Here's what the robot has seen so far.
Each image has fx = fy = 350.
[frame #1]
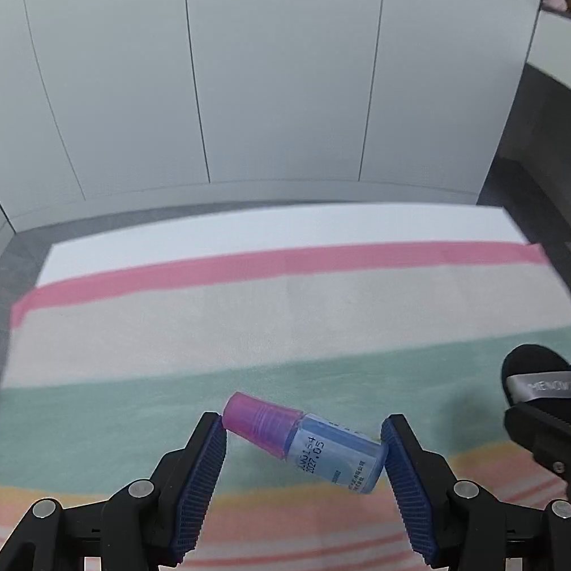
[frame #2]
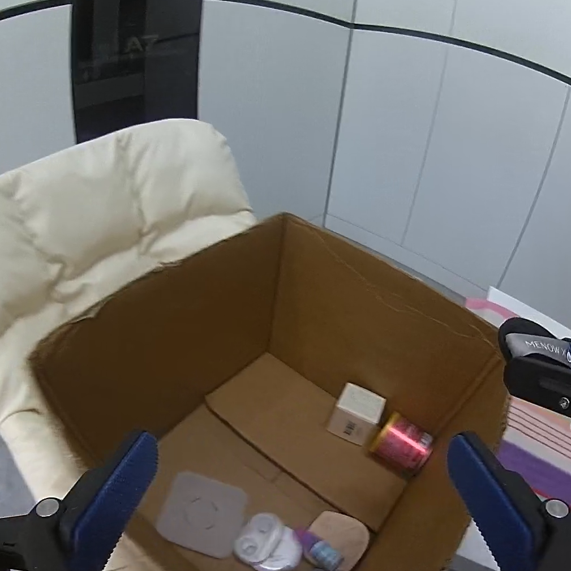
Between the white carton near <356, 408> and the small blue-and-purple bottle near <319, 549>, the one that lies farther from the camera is the white carton.
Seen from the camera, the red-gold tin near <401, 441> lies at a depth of 36.6 cm.
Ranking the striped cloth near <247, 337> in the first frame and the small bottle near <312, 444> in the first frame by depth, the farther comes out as the striped cloth.
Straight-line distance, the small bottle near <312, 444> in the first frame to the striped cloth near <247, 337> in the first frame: 15.9 cm.
